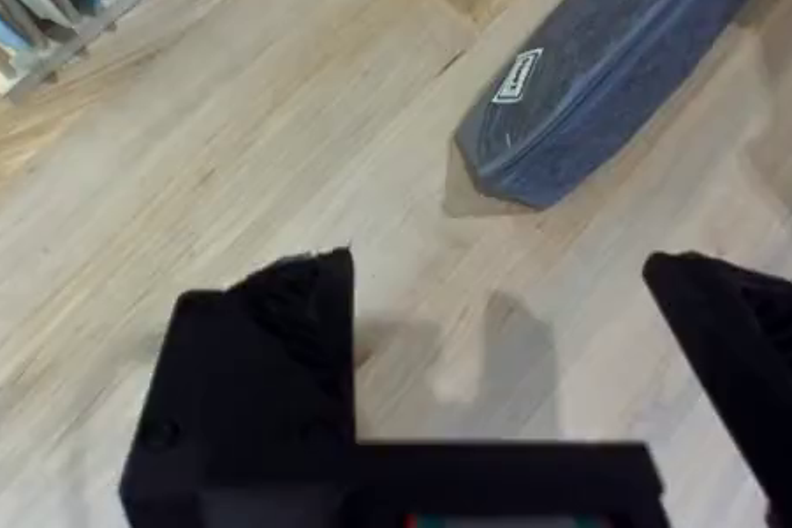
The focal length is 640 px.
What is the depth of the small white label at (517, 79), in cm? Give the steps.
Actual size ≈ 3.6 cm
Edges: (506, 102), (532, 50)
Apparent size = √((532 - 506)² + (102 - 50)²) = 58 px
Distance = focal length · actual size / apparent size = 640 · 3.6 / 58 = 39.7 cm
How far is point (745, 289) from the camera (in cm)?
16.9
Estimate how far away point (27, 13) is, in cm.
34.1
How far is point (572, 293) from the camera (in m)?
0.392
